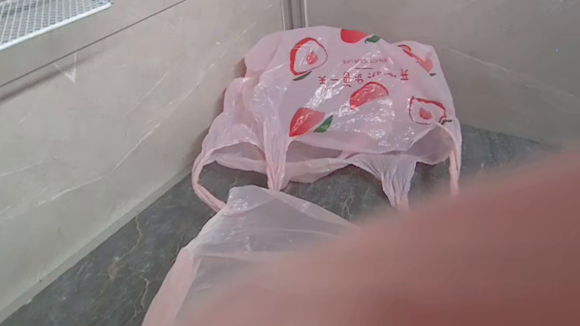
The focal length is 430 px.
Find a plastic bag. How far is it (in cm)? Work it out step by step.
Pixel: (337, 98)
Edges: (216, 118), (454, 115)
Span in the image = sqrt((454 - 216)**2 + (118 - 115)**2) = 238 px
True span ~ 34.3 cm
Depth = focal length * true span / span in the image = 430 * 34.3 / 238 = 62.0 cm
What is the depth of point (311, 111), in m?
0.627
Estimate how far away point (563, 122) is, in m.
0.645
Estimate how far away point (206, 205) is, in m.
0.609
